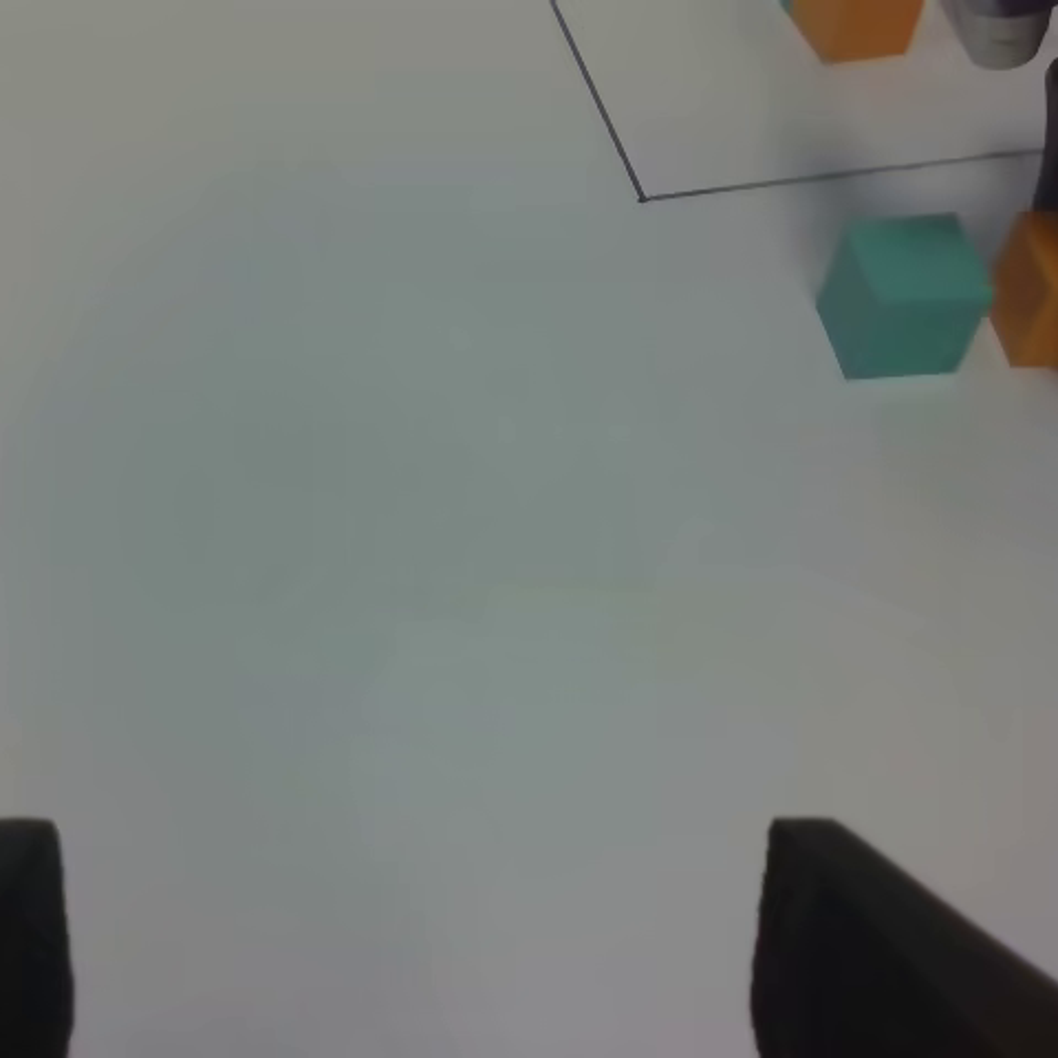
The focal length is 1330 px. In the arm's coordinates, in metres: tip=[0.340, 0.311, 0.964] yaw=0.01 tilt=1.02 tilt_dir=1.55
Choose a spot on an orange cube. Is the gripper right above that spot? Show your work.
Orange cube: at (1039, 265)
Going straight down, the gripper lands: below the image
Error right in the image ≈ 0.234 m
Error up in the image ≈ 0.298 m
Image right, in the arm's axes = (cos(yaw), sin(yaw)) = (cos(0.01), sin(0.01)) = (1.000, 0.010)
Image up, in the arm's axes = (-sin(yaw), cos(yaw)) = (-0.010, 1.000)
Move = error right × image right + error up × image up = 0.234 × (1.000, 0.010) + 0.298 × (-0.010, 1.000) = (0.231, 0.300) m
New position = tip + move = (0.340, 0.311) + (0.231, 0.300) = (0.571, 0.611) m
Length of the move = √(0.231² + 0.300²) = 0.379 m
Lined up (within 0.02 m)? 0.379 ≥ 0.02, so no
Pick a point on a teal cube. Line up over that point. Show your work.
Teal cube: at (907, 296)
Going straight down, the gripper lands: below the image
Error right in the image ≈ 0.185 m
Error up in the image ≈ 0.284 m
Image right, in the arm's axes = (cos(yaw), sin(yaw)) = (cos(0.01), sin(0.01)) = (1.000, 0.010)
Image up, in the arm's axes = (-sin(yaw), cos(yaw)) = (-0.010, 1.000)
Move = error right × image right + error up × image up = 0.185 × (1.000, 0.010) + 0.284 × (-0.010, 1.000) = (0.182, 0.286) m
New position = tip + move = (0.340, 0.311) + (0.182, 0.286) = (0.522, 0.597) m
Length of the move = √(0.182² + 0.286²) = 0.339 m
Lined up already (within 0.02 m)? 0.339 ≥ 0.02, so no
